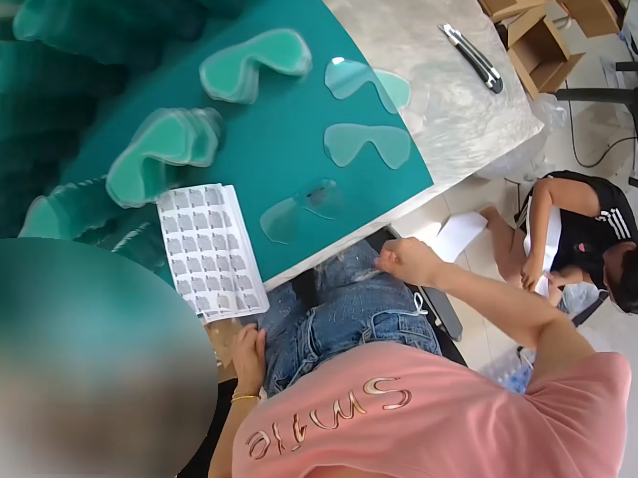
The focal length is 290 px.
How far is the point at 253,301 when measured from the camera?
55.5cm

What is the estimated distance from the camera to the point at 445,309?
71.4 centimetres

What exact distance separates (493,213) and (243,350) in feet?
4.339

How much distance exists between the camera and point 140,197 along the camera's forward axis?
35.4cm

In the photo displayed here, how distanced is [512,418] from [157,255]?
0.569 metres

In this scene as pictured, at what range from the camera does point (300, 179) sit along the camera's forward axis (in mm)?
511

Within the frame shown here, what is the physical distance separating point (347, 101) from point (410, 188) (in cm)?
19.7

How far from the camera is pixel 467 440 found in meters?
0.125

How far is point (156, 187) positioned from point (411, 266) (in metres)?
0.402

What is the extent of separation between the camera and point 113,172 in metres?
0.334

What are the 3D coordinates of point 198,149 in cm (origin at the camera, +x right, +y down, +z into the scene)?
(-16.0, -12.2, 35.8)

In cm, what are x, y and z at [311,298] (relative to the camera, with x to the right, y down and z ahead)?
(-1.6, 14.8, 71.6)

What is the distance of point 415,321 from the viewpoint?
0.408 metres

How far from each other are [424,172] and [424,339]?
0.298 m

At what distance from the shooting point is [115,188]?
34.3cm

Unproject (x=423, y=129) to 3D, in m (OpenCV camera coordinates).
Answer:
(0.195, -0.199, 0.489)

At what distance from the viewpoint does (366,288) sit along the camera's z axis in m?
0.496
